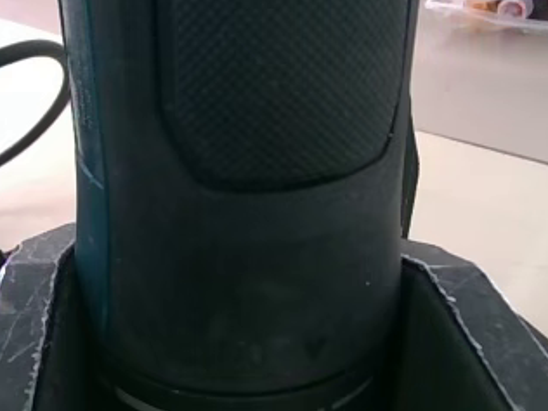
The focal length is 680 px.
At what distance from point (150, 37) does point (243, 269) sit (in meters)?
0.02

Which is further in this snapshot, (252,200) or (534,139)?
(534,139)

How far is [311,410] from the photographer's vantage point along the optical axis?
0.08 metres

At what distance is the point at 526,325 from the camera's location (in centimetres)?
7.3

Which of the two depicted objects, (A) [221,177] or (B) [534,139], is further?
(B) [534,139]

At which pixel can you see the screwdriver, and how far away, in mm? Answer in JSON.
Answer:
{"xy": [240, 104], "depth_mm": 61}

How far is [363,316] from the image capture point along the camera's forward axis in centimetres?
7.6

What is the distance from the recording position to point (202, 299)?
0.07 metres

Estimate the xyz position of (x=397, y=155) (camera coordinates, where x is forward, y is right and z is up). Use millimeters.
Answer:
(73, 13, 5)

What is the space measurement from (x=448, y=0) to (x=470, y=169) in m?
0.17

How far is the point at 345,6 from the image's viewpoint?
6.1 cm

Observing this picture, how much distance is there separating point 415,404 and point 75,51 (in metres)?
0.05

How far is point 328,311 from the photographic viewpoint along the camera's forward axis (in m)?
0.07

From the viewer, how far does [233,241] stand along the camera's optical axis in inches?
2.62

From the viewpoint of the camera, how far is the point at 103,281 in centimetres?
7.3

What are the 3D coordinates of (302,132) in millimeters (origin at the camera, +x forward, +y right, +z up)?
(64, 3, 7)

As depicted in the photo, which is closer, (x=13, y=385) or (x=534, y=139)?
(x=13, y=385)

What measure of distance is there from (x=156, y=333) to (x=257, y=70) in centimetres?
3.0
